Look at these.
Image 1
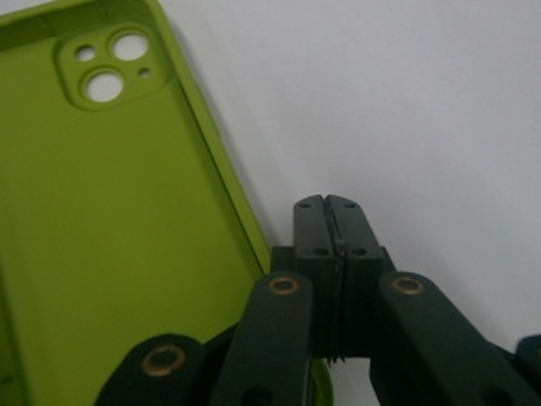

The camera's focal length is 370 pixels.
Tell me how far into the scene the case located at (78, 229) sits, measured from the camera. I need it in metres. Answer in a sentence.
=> Measured from the camera, the case located at (78, 229) is 0.104 metres away.
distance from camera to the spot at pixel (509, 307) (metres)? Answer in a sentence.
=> The distance from the camera to the spot at pixel (509, 307) is 0.105 metres.
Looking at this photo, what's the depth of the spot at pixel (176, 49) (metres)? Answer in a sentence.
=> The photo places the spot at pixel (176, 49) at a depth of 0.126 metres.
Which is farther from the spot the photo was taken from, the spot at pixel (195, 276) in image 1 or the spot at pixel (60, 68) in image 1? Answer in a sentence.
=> For the spot at pixel (195, 276) in image 1 versus the spot at pixel (60, 68) in image 1, the deeper object is the spot at pixel (60, 68) in image 1.
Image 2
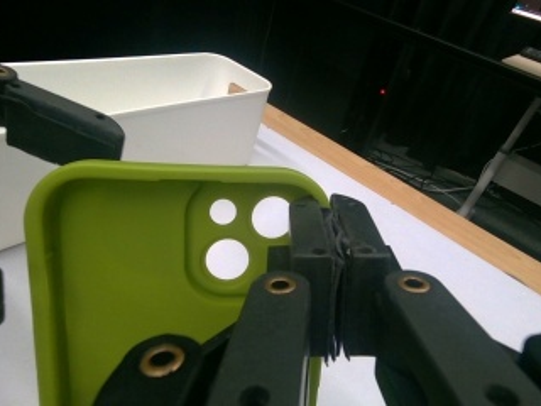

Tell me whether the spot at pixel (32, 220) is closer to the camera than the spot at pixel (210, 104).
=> yes
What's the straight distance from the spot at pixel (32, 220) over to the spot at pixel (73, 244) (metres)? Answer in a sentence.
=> In the real scene, the spot at pixel (32, 220) and the spot at pixel (73, 244) are separated by 0.010 metres, point to point.
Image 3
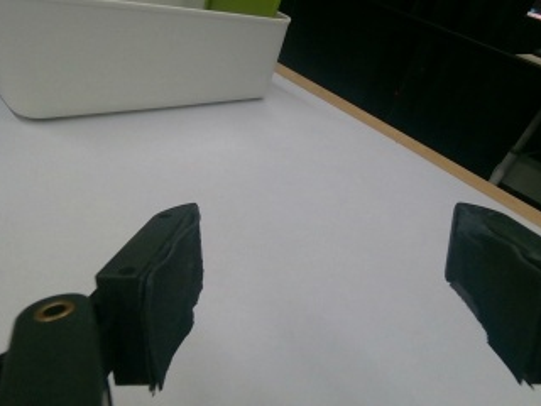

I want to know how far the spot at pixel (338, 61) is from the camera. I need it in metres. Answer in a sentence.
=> Relative to the camera, the spot at pixel (338, 61) sits at a depth of 1.594 metres.
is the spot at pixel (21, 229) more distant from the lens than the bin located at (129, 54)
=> no
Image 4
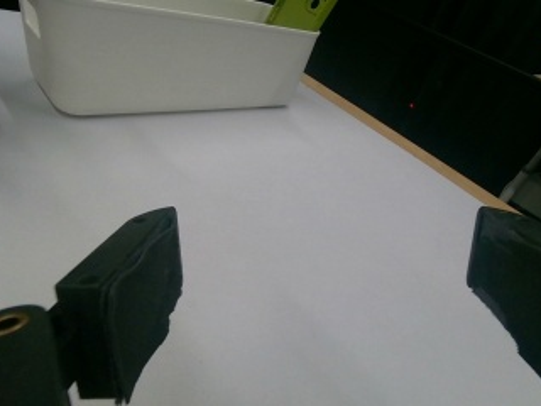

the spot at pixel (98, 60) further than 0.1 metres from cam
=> yes
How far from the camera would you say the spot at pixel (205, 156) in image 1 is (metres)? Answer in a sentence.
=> The distance from the camera to the spot at pixel (205, 156) in image 1 is 0.120 metres.
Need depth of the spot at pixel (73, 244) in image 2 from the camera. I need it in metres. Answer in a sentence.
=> The distance from the camera to the spot at pixel (73, 244) in image 2 is 0.092 metres.
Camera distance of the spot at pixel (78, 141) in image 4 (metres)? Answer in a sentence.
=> The distance between the lens and the spot at pixel (78, 141) in image 4 is 0.290 metres.
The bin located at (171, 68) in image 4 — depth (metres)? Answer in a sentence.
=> The distance from the camera to the bin located at (171, 68) in image 4 is 0.328 metres.
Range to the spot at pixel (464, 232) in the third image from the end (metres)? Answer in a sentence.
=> The spot at pixel (464, 232) in the third image from the end has a depth from the camera of 0.439 metres.
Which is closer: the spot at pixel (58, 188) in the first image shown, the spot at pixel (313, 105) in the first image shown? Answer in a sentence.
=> From the camera's viewpoint, the closer of the spot at pixel (58, 188) in the first image shown and the spot at pixel (313, 105) in the first image shown is the spot at pixel (58, 188) in the first image shown.
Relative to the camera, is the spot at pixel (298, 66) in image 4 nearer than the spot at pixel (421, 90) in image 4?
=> yes
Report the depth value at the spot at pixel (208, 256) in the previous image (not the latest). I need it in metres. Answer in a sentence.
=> In camera coordinates, the spot at pixel (208, 256) in the previous image (not the latest) has a depth of 0.228 metres.
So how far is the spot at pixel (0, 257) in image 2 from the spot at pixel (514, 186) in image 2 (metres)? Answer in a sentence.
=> Measured in 3D, the distance from the spot at pixel (0, 257) in image 2 to the spot at pixel (514, 186) in image 2 is 1.776 metres.
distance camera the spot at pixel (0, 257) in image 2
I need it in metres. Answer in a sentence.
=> The spot at pixel (0, 257) in image 2 appears at a camera distance of 0.263 metres.
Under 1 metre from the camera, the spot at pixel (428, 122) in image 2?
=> no
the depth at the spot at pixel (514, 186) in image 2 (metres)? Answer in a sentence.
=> Relative to the camera, the spot at pixel (514, 186) in image 2 sits at a depth of 1.525 metres.
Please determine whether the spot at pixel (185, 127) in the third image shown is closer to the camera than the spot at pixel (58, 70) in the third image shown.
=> no
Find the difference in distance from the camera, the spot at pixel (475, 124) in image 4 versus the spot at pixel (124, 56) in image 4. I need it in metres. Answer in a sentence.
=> The camera's distance to the spot at pixel (475, 124) in image 4 is greater than its distance to the spot at pixel (124, 56) in image 4 by 1.583 metres.
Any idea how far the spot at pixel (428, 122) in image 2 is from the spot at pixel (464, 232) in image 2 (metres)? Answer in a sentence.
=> The direct distance between the spot at pixel (428, 122) in image 2 and the spot at pixel (464, 232) in image 2 works out to 1.753 metres.
